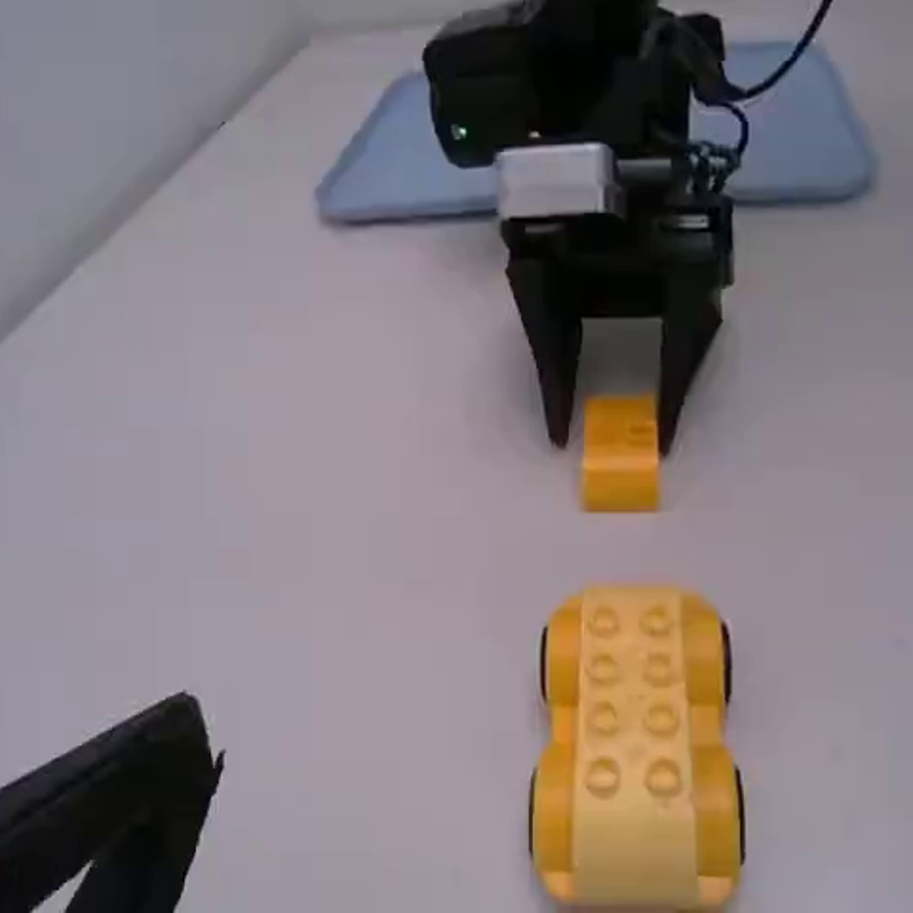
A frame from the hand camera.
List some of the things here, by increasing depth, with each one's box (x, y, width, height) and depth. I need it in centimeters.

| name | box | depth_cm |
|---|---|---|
| yellow toy car | [529, 586, 217, 323] | 19.2 |
| blue tray | [316, 42, 559, 181] | 51.9 |

